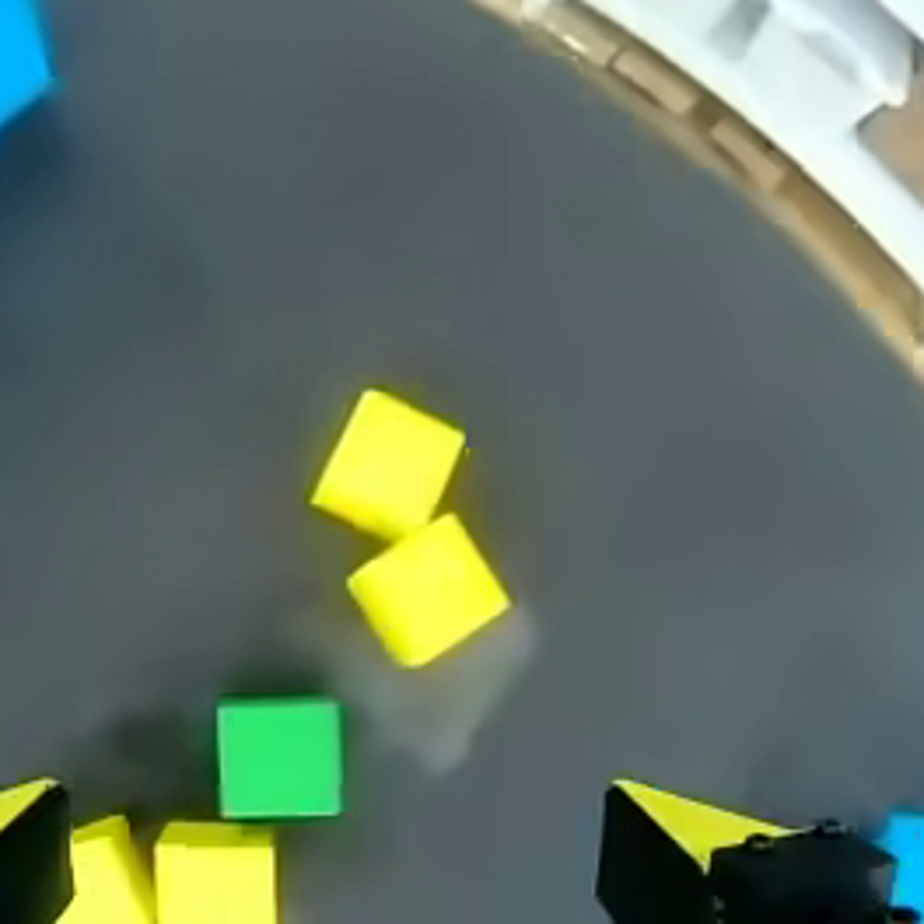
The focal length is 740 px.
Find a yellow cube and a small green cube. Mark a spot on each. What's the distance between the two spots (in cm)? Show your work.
Yellow cube: pixel (383, 481), depth ≈ 19.1 cm
Small green cube: pixel (274, 743), depth ≈ 17.5 cm
Offset across the image ≈ 7.0 cm
Depth offset = 19.1 - 17.5 = 1.6 cm
Total distance = √(offset across the image² + depth offset²) = √(7.0² + 1.6²) = 7.2 cm
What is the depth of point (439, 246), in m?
0.239
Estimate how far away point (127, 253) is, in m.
0.224
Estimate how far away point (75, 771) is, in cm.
19.4
